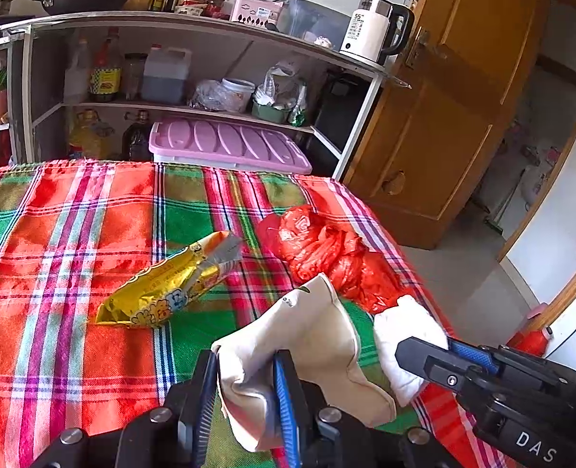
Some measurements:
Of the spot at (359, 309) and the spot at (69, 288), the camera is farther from the spot at (359, 309).
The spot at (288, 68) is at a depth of 0.89 m.
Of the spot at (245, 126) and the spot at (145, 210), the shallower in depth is the spot at (145, 210).
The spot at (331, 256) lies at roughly 0.21 m from the camera.
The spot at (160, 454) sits 0.05 m from the camera.
